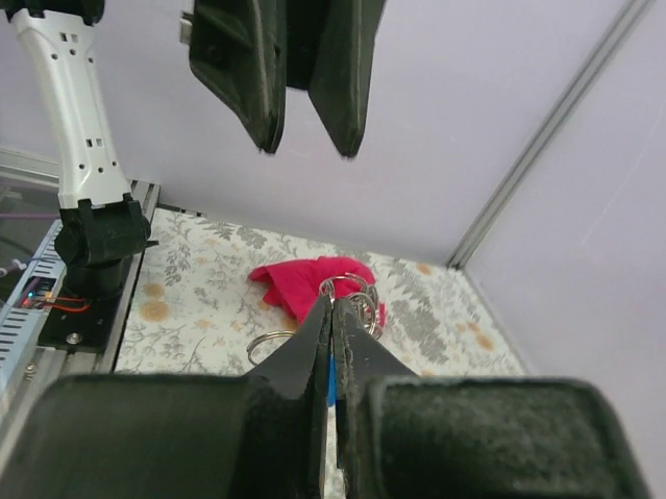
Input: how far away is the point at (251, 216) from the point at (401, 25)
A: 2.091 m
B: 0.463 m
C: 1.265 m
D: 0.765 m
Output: B
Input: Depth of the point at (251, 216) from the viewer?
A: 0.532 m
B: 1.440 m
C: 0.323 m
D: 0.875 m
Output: D
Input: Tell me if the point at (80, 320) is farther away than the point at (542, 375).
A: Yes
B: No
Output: B
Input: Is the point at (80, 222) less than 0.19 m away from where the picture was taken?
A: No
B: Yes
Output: A
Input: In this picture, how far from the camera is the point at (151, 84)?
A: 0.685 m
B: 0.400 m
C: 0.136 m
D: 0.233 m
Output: A
